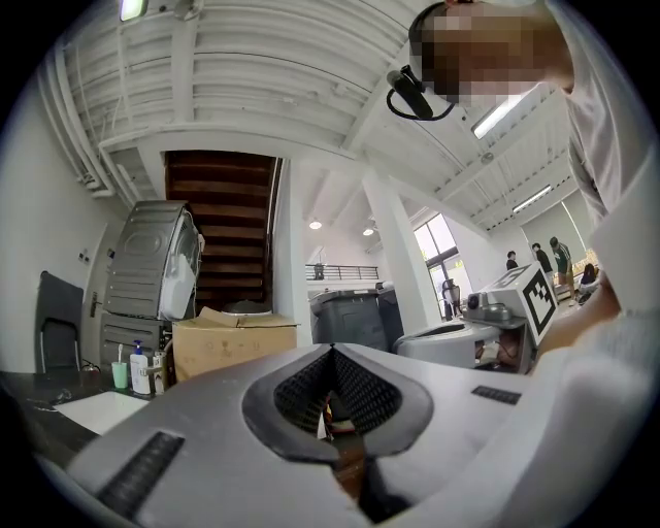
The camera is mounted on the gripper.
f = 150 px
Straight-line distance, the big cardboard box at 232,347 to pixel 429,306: 1.2 m.
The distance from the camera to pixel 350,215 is 3.4 m.
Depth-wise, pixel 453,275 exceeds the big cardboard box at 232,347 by 4.4 m.
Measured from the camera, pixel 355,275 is 4.4 m away.
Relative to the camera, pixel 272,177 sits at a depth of 1.7 m.
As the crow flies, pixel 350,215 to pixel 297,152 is 2.1 m.
